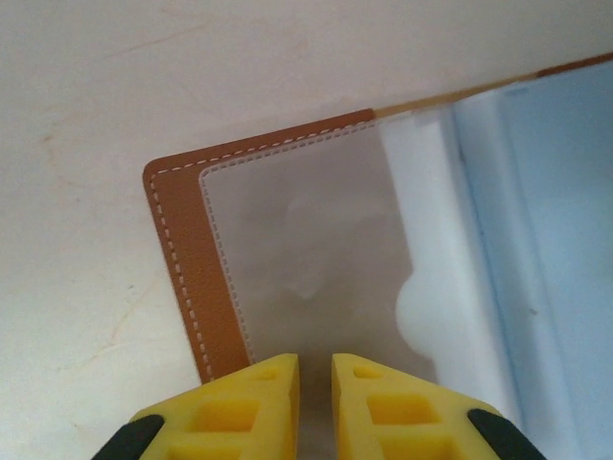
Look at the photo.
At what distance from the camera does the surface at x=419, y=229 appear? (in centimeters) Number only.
10.0
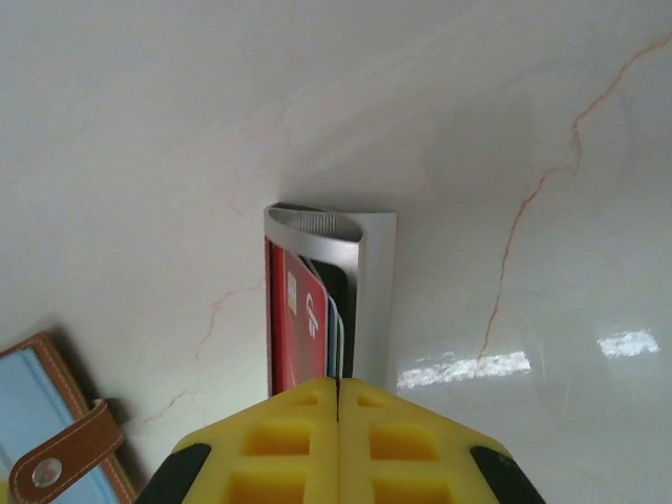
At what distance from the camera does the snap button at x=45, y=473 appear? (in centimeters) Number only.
16.8
